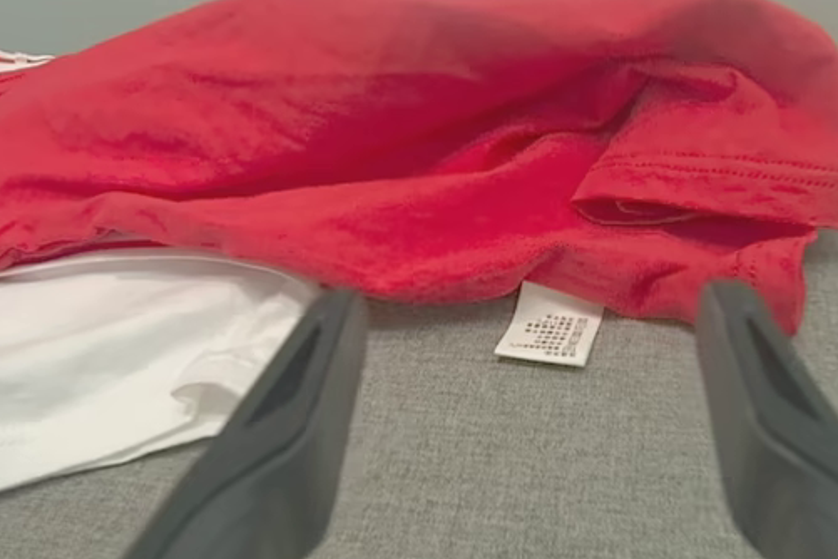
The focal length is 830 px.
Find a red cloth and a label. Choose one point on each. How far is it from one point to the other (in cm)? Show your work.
Red cloth: at (591, 141), depth ≈ 28.2 cm
Label: at (554, 325), depth ≈ 23.8 cm
Offset in the image plane ≈ 6.0 cm
Depth offset = 28.2 − 23.8 = 4.4 cm
Straight-line distance = √(offset in the image plane² + depth offset²) = √(6.0² + 4.4²) = 7.4 cm
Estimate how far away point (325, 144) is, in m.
0.278
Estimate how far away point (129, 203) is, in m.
0.262
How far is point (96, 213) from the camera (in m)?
0.263
